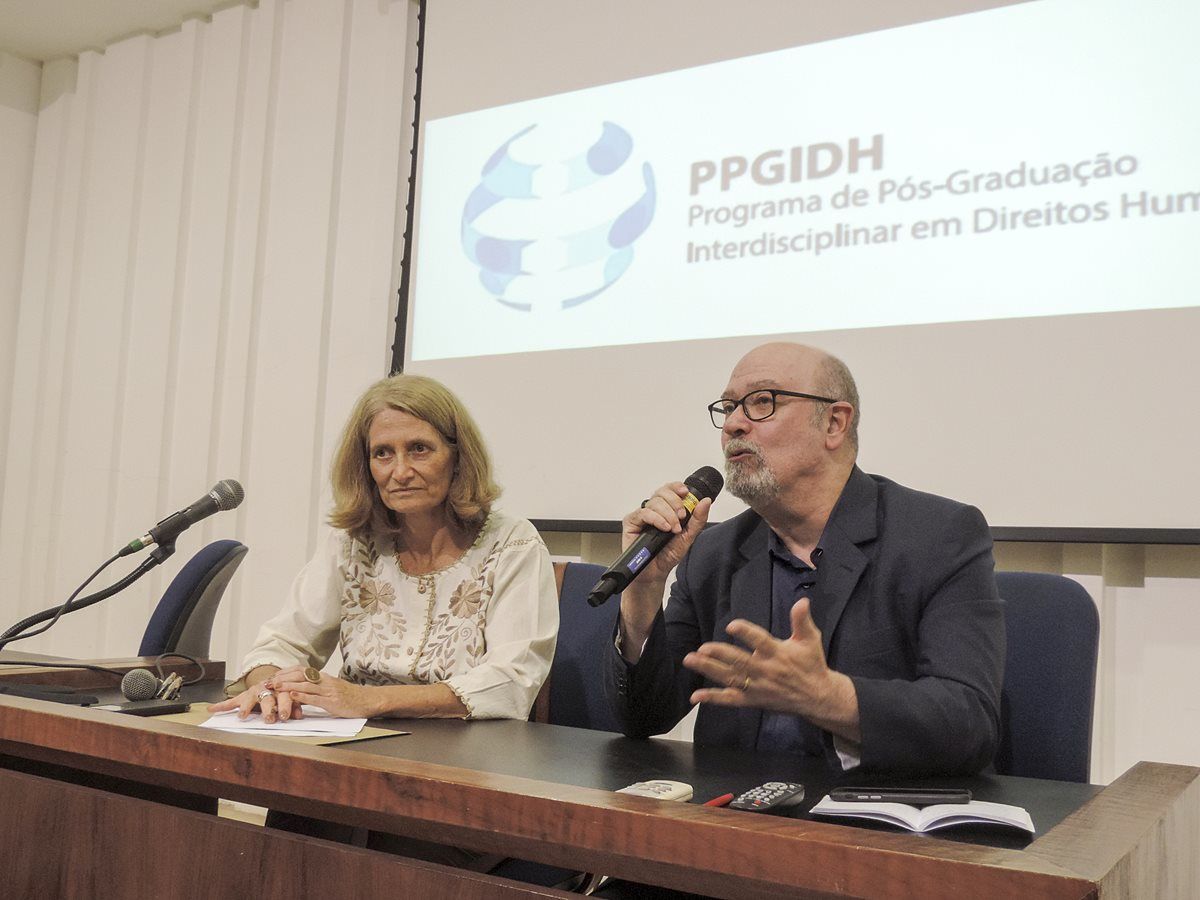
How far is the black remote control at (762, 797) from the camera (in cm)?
104.0
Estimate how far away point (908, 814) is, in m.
0.99
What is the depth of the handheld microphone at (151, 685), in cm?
173.5
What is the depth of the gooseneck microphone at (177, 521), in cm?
195.1
